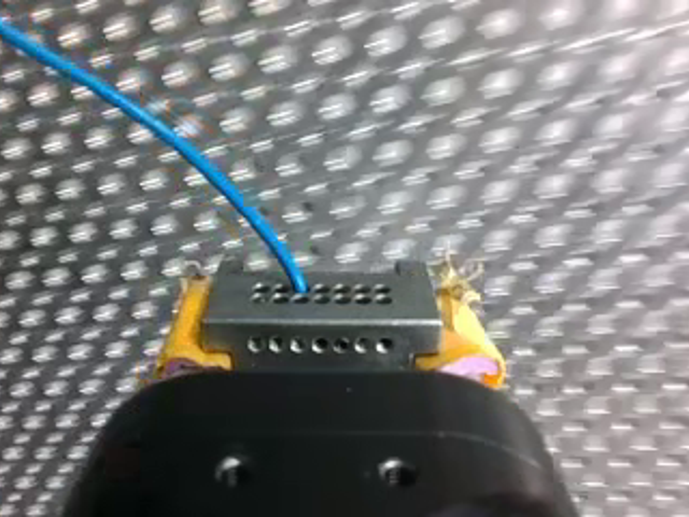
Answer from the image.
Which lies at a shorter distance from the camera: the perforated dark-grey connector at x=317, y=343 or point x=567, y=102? perforated dark-grey connector at x=317, y=343
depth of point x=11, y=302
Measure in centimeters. 30.4
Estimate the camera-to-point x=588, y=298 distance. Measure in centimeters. 26.4
